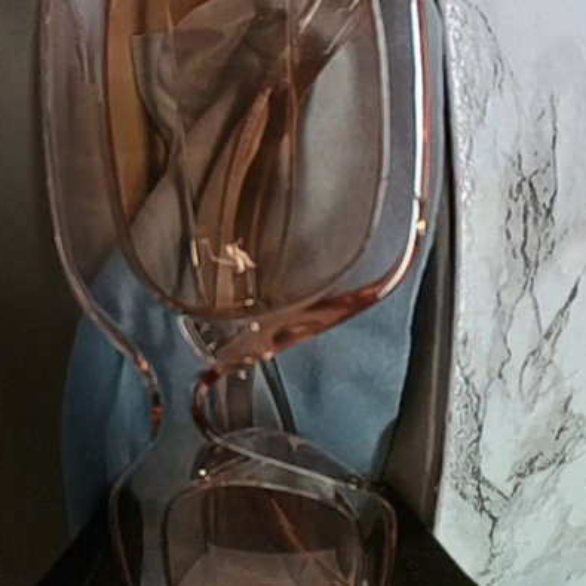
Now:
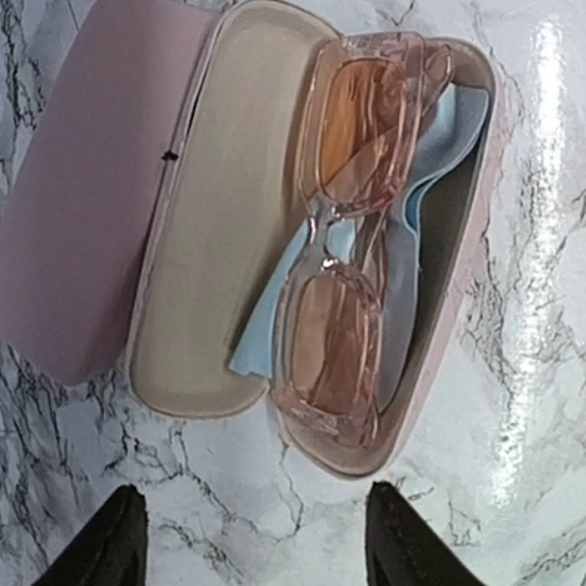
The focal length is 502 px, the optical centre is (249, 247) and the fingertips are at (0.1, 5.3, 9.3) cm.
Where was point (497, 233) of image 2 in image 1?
[471, 291]
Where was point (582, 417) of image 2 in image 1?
out of view
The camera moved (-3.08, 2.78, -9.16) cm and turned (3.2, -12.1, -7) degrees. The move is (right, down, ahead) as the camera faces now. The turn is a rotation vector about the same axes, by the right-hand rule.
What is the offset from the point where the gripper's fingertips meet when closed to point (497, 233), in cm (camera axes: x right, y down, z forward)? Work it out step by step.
Match in image 1: (471, 291)
Lens distortion: large, but it has little effect on this depth
With the camera's turn undone = (471, 291) rotated by (-3.2, 12.1, 7) degrees = (605, 365)
Parallax in y = 365 - 233 = 132 px
Pixels from centre = 365 - 247 = 118 px
Depth = (focal length · move down - pixels from centre · move ahead) / parallax = (502 · 2.78 - 118 · (-9.16)) / 132 = (1395.56 - (-1080.88)) / 132 = 2476.44 / 132 = 18.8 cm
Right of the camera ≈ 10.1 cm
Down from the camera ≈ -0.6 cm
Offset = (right, down, depth) - fingertips = (10.1, -0.6, 18.8) - (0.1, 5.3, 9.3) = (10.0, -5.9, 9.5) cm
Between the fingers? no
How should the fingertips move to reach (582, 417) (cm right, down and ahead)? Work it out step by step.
Match in image 1: out of view, so can't triangulate
Depth by eye ≈ 17.5 cm
Right of the camera ≈ 14.3 cm
Down from the camera ≈ 7.3 cm
Offset = (right, down, depth) - fingertips = (14.3, 7.3, 17.5) - (0.1, 5.3, 9.3) = (14.2, 2.0, 8.2) cm
Between the fingers? no
